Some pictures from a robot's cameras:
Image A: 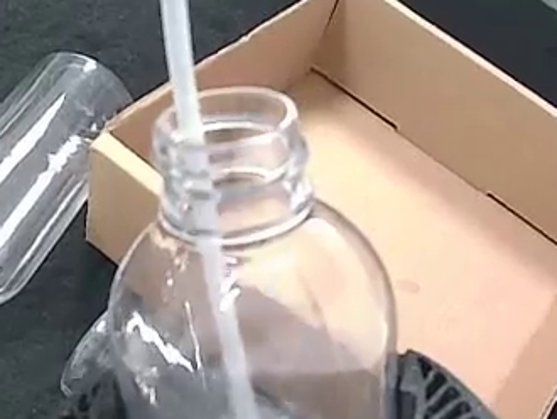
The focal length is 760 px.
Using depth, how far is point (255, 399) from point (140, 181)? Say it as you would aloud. Five inches.
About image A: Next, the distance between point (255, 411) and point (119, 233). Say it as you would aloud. Six inches.
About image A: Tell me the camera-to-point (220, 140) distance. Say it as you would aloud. Four inches.
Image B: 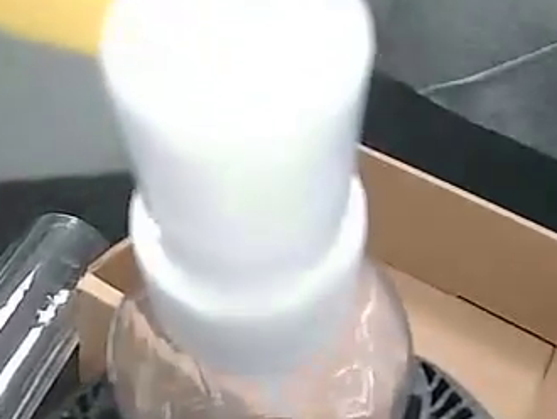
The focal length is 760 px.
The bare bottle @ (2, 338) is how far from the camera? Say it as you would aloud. Ten inches.
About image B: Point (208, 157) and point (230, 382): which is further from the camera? Point (230, 382).
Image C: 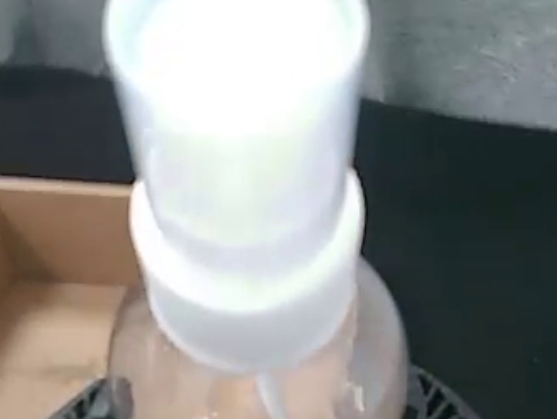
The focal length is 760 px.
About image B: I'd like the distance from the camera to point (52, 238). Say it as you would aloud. Eleven inches.
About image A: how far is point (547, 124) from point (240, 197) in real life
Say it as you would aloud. Ten inches.
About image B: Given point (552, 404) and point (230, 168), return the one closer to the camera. Point (230, 168).
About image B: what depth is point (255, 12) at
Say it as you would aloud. Three inches.
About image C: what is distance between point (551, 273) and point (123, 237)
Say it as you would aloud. Eight inches.
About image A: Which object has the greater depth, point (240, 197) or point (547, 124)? Point (547, 124).
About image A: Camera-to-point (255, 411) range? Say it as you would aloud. Four inches.
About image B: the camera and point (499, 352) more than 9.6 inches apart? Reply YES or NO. YES.
